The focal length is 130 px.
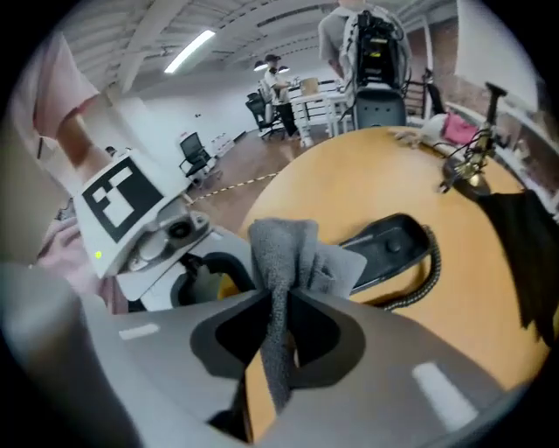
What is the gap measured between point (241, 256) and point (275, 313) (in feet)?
0.199

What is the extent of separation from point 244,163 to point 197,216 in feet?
9.329

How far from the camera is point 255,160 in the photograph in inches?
96.20

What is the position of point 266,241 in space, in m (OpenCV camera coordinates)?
(-0.014, 0.017, 0.129)

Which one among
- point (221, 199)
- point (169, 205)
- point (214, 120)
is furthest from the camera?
point (214, 120)

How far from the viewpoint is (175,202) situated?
94 mm

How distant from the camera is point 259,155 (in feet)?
8.310

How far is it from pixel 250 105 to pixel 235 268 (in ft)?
12.289

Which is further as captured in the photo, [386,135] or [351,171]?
[386,135]

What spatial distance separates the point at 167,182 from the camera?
90.68 inches

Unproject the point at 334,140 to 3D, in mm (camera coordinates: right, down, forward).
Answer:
(178, -274, 371)

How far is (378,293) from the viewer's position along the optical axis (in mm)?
121

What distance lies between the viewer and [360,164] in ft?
0.863

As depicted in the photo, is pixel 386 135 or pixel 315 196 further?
pixel 386 135

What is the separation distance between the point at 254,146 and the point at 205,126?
1.496 metres

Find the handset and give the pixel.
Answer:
[383, 241]

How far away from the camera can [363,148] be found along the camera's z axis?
30.0cm

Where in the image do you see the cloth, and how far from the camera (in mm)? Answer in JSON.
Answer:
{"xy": [279, 245], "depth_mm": 124}

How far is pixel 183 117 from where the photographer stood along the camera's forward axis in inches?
84.28
